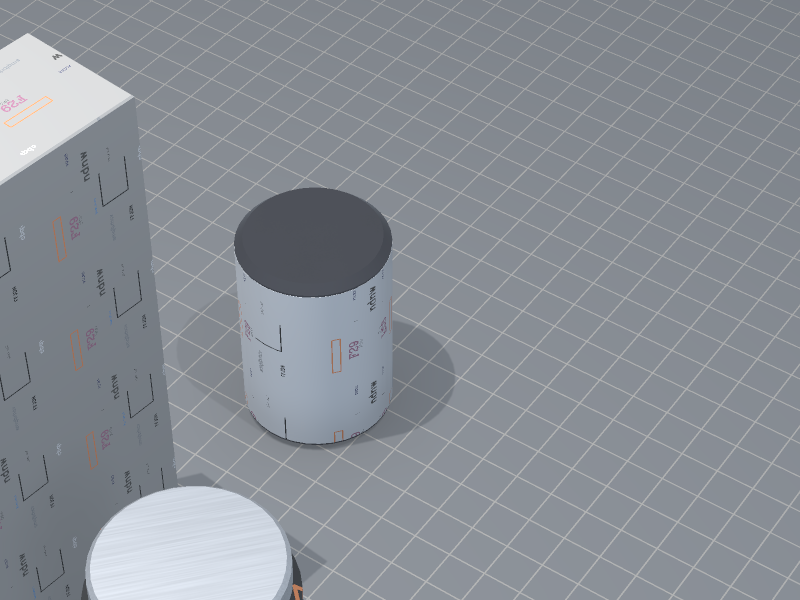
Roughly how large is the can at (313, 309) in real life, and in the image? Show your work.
Actual span ≈ 12.6 cm
Opposite edges: (313, 187), (313, 444)
Apparent span = 444 − 187 = 257 px
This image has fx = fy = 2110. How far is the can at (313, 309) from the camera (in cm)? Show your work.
Depth = focal length × actual span / apparent span = 2110 × 12.6 / 257 = 103.4 cm
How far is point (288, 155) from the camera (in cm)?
119.2
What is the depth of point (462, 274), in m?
1.124
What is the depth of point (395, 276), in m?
1.122
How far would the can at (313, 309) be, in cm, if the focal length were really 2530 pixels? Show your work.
Depth = focal length × actual span / apparent span = 2530 × 12.6 / 257 = 124.0 cm
